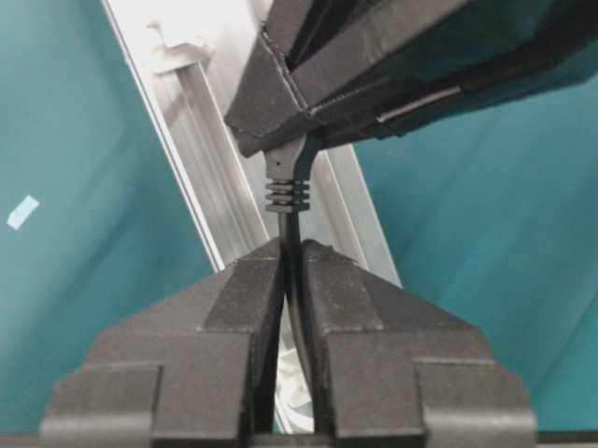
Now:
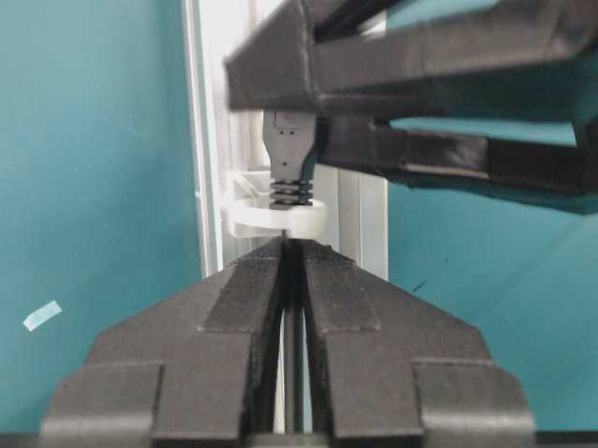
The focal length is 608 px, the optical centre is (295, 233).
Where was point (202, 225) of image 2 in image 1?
[140, 87]
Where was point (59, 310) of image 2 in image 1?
[36, 204]
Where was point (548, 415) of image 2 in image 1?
[575, 210]
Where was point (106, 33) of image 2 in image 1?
out of view
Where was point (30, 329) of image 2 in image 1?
[15, 227]
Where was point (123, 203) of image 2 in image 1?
[63, 89]
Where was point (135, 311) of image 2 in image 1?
[107, 190]
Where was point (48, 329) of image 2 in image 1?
[32, 224]
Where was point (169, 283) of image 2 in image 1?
[132, 155]
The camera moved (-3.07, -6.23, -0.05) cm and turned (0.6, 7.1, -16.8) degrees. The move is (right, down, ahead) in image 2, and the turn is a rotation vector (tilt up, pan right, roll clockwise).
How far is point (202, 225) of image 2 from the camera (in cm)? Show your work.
Match in image 1: (140, 87)
Lens distortion: small
Corrected for the turn = (140, 87) rotated by (-0.6, -7.1, 16.8) degrees = (109, 38)
Disparity in y = 38 - 225 = -187 px
Pixels from centre = 38 - 233 = -195 px
Depth = (focal length · move down - pixels from centre · move ahead) / disparity = (608 · (-6.23) - (-195) · (-0.05)) / (-187) = (-3787.84 - 9.75) / (-187) = -3797.59 / (-187) = 20.3 cm
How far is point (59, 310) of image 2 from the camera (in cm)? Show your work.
Match in image 1: (36, 204)
Lens distortion: small
Corrected for the turn = (36, 204) rotated by (-0.6, -7.1, 16.8) degrees = (-37, 119)
Disparity in y = 119 - 310 = -191 px
Pixels from centre = 119 - 233 = -114 px
Depth = (focal length · move down - pixels from centre · move ahead) / disparity = (608 · (-6.23) - (-114) · (-0.05)) / (-191) = (-3787.84 - 5.7) / (-191) = -3793.54 / (-191) = 19.9 cm
